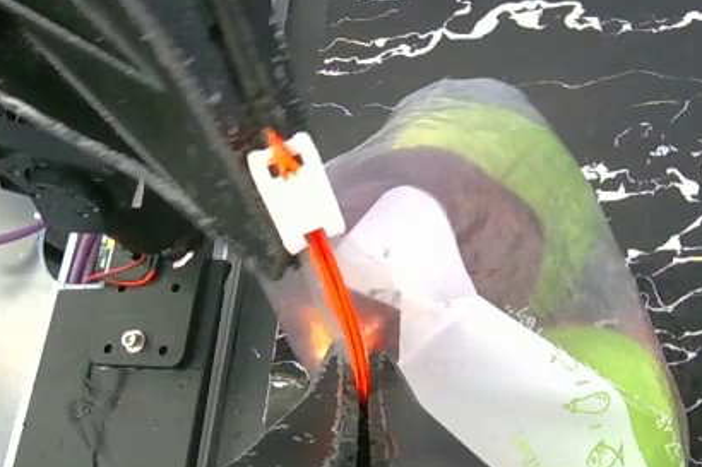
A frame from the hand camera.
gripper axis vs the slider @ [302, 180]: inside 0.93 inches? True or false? false
